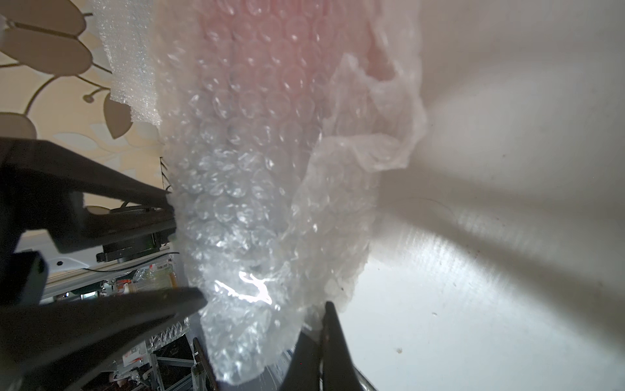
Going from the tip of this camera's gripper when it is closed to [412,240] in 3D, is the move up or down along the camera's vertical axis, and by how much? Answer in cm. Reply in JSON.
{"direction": "up", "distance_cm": 2.4}

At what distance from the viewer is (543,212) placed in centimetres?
8.8

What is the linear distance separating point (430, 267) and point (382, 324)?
0.057 meters

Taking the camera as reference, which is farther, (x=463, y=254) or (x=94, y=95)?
(x=94, y=95)

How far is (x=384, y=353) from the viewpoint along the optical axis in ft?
0.513

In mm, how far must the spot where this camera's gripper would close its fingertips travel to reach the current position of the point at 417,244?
71

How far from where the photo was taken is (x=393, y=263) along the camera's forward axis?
0.460ft

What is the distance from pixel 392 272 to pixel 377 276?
12mm

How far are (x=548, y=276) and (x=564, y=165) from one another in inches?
1.70

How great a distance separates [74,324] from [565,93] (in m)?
0.206

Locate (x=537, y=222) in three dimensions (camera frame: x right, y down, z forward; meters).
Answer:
(0.091, 0.012, 0.090)

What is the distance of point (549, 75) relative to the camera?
0.259ft

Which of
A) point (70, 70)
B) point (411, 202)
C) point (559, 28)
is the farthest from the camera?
point (70, 70)

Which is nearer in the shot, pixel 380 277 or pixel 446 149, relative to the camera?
pixel 446 149

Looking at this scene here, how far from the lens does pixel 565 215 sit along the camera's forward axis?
0.274 feet

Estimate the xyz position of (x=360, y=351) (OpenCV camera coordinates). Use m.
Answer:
(0.036, 0.117, 0.173)

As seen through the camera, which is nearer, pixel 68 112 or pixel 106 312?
pixel 106 312

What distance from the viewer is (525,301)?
0.098 meters

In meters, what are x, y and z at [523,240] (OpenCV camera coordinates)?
(0.090, 0.019, 0.094)

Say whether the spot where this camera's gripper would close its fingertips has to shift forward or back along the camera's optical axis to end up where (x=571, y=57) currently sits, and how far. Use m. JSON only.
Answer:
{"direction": "back", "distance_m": 0.020}

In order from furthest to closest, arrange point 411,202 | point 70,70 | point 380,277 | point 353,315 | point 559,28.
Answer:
point 70,70 > point 353,315 > point 380,277 > point 411,202 > point 559,28

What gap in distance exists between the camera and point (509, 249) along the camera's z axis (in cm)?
9.8

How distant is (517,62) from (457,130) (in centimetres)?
2.9

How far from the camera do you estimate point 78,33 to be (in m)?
0.493

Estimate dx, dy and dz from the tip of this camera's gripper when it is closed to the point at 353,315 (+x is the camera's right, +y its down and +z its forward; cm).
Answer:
(2.9, 3.9, 7.7)

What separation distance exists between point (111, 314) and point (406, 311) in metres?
0.157

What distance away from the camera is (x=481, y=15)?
0.089 metres
